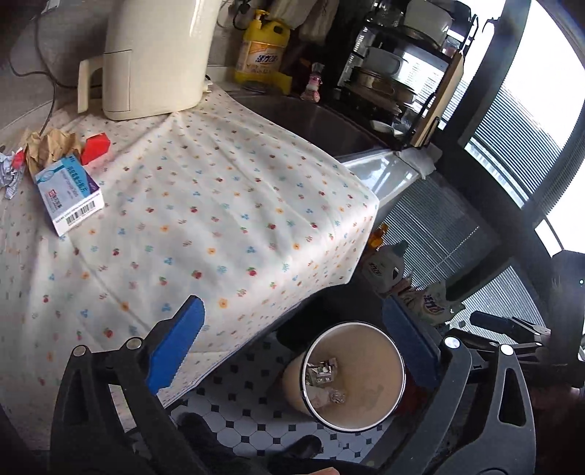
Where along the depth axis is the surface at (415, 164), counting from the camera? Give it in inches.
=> 20.1 in
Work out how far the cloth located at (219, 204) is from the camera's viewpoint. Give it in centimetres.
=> 22.1 cm
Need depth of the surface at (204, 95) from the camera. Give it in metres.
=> 0.386 m
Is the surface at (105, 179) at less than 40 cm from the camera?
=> yes
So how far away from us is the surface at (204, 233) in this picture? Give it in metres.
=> 0.193 m
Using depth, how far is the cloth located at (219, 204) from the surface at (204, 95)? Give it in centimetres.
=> 33.0 cm
